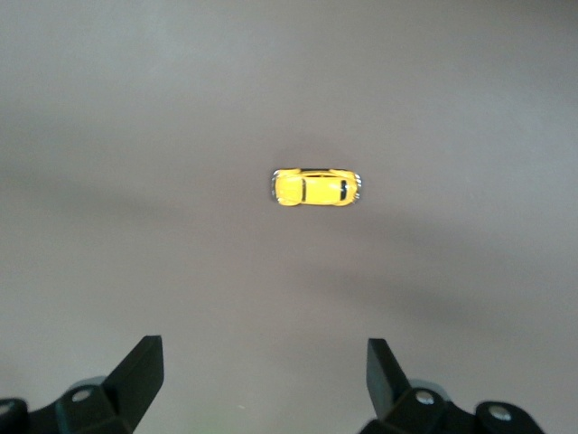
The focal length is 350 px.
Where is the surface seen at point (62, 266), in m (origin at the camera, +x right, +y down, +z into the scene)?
(-0.335, 0.070, 0.508)

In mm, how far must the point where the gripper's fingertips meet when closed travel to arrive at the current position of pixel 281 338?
382

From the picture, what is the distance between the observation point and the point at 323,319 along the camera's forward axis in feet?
1.688

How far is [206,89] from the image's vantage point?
435 millimetres

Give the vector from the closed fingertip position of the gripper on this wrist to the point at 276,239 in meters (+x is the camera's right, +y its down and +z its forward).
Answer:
(-0.009, -0.031, 0.321)

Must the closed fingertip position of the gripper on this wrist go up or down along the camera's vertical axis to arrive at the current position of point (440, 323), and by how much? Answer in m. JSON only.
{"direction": "down", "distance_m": 0.093}

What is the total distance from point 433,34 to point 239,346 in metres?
0.496

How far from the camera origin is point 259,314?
0.516m

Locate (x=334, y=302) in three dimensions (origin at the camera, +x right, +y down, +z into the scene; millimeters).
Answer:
(63, 122, 507)

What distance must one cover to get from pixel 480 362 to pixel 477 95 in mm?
384

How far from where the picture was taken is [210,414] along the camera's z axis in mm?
570

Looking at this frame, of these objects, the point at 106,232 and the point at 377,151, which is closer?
the point at 377,151

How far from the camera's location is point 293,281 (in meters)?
0.501

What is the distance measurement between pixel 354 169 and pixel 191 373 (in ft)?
1.323

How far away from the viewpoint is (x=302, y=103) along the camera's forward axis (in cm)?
43.6

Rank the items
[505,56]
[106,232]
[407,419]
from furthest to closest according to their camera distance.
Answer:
[106,232]
[505,56]
[407,419]

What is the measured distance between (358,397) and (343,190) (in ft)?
1.112

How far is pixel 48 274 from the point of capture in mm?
512

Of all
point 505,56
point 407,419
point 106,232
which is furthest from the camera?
point 106,232

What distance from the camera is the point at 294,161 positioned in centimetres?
45.6

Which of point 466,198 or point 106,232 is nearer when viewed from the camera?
point 466,198

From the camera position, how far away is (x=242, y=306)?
0.514 metres

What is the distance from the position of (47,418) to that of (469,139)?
47.6 cm

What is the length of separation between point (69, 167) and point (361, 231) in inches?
15.95

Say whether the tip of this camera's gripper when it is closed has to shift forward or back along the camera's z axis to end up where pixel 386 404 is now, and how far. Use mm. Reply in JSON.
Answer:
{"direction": "back", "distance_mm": 45}

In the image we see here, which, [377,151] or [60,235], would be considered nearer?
[377,151]

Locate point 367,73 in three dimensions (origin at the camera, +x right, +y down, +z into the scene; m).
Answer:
(0.092, -0.176, 0.424)
